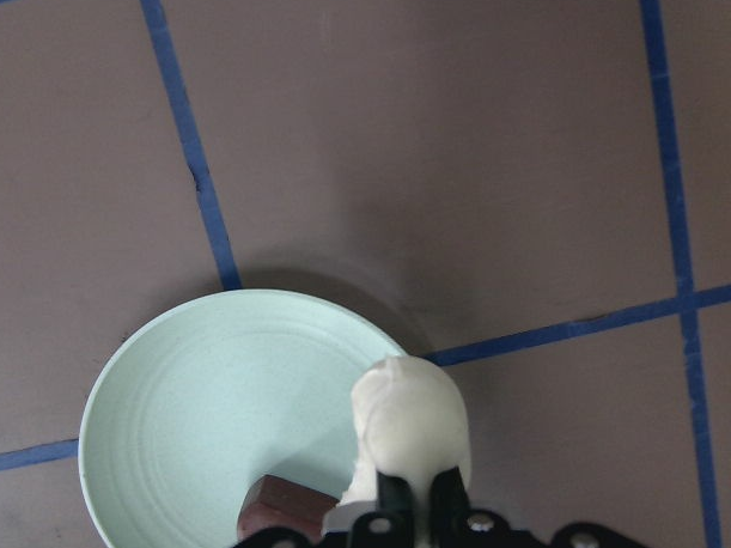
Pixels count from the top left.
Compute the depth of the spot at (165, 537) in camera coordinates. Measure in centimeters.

32.3 centimeters

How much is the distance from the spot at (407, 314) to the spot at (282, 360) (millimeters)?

74 millimeters

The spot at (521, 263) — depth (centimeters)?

30.1 centimeters

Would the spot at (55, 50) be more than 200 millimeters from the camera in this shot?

yep

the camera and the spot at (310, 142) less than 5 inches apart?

nope

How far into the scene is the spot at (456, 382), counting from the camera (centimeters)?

31.5 centimeters

